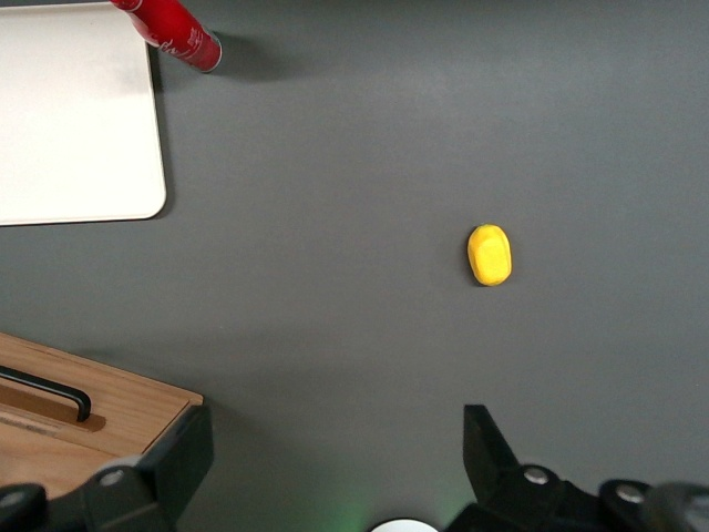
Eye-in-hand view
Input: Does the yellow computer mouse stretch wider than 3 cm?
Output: yes
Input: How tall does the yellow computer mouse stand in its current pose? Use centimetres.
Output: As it sits, the yellow computer mouse is 3.8 cm tall.
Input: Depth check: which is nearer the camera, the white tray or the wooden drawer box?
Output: For the white tray versus the wooden drawer box, closer to the camera is the wooden drawer box.
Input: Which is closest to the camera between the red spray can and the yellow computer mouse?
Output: Between the red spray can and the yellow computer mouse, the lens is nearest to the red spray can.
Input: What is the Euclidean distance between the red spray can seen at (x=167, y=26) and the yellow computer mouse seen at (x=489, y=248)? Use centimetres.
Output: The yellow computer mouse seen at (x=489, y=248) lies at a distance from the red spray can seen at (x=167, y=26) of about 43.1 cm.
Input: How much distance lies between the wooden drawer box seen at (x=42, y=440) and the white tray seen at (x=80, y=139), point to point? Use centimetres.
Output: The direct distance between the wooden drawer box seen at (x=42, y=440) and the white tray seen at (x=80, y=139) works out to 37.0 cm.
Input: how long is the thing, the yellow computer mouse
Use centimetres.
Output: Judging from the image, the yellow computer mouse is about 7.9 cm long.
